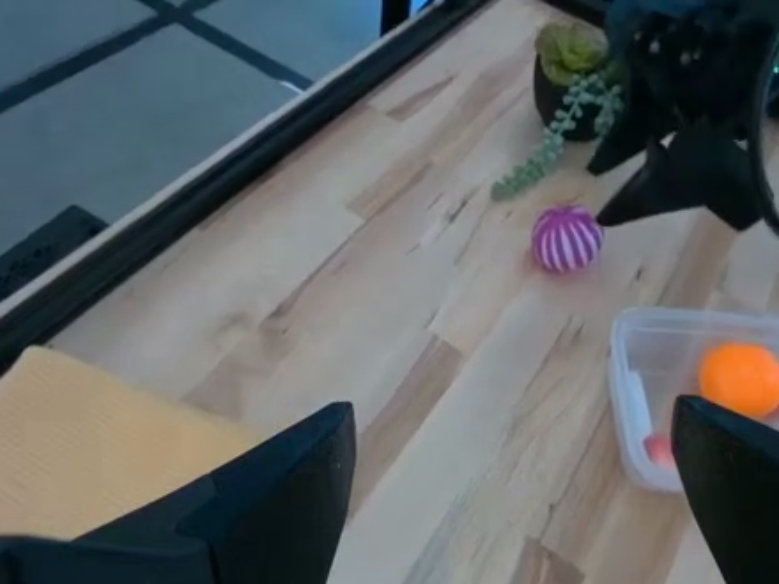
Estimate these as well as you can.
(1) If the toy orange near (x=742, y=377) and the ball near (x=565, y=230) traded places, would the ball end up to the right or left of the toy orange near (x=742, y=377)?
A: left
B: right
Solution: B: right
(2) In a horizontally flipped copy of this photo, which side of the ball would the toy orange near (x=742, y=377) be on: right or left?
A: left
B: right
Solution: A: left
